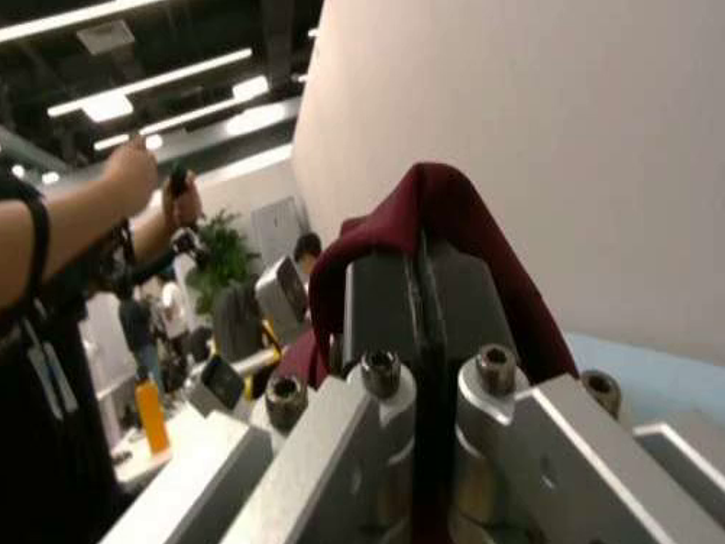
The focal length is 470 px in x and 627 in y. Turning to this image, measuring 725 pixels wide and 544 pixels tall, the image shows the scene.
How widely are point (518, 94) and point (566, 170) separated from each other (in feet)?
0.67

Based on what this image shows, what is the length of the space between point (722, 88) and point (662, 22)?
0.13m

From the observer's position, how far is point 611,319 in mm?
1105

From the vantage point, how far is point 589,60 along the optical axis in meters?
0.95

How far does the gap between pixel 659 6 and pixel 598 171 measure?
295 mm

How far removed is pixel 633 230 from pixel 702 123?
0.790 ft

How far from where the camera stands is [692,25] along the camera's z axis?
0.72 meters

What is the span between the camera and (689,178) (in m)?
0.81

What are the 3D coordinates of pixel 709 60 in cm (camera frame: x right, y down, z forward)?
(54.4, -24.9, 71.6)

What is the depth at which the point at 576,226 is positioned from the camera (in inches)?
44.66

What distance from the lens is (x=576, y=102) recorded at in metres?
1.01

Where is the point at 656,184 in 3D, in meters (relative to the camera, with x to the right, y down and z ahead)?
(0.559, -0.125, 0.878)

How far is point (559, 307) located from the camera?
50.48 inches

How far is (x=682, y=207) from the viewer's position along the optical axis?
838 mm

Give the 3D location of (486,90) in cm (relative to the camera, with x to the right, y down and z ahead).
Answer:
(36.1, -39.6, 134.3)

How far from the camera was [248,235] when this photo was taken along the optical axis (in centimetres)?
531.8

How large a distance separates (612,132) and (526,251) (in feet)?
1.49
